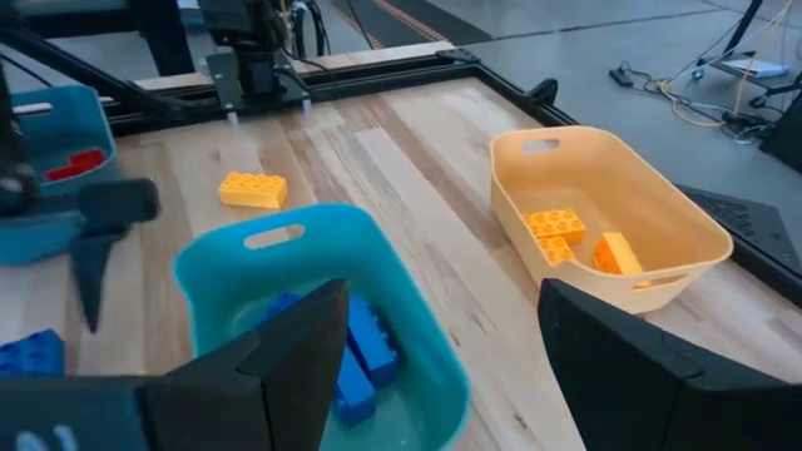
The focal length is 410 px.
(1) Pick the one farther from the gripper's fingertips: the yellow brick @ (x=248, y=189) or the teal bin @ (x=234, y=276)?
Solution: The yellow brick.
(2) Toward the blue block @ (x=377, y=357), how far does the yellow brick @ (x=248, y=189) need to go in each camera direction: left/right, up/down, forward/back?
Solution: 15 cm to the right, then 13 cm down, then 15 cm back.
(3) in the photo, which way should the gripper shift sideways to get in line with the yellow block @ (x=560, y=249)?
Solution: Right.
(4) Direction in the image for moving the yellow block @ (x=560, y=249) to the blue block @ (x=377, y=357)? Answer up or down.
Solution: Down.
(5) Would 10 cm of travel straight ahead put the fingertips short of the yellow block @ (x=560, y=249)?
Solution: Yes.
